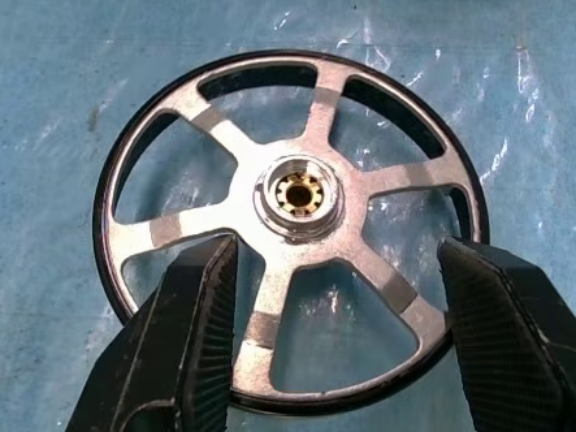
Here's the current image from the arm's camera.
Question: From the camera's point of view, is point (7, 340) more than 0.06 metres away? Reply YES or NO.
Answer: YES

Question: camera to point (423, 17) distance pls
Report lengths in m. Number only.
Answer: 0.15

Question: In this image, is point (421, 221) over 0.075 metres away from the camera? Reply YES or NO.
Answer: YES

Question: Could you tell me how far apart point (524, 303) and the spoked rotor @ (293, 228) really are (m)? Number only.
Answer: 0.05

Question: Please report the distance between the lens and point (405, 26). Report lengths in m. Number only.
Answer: 0.15

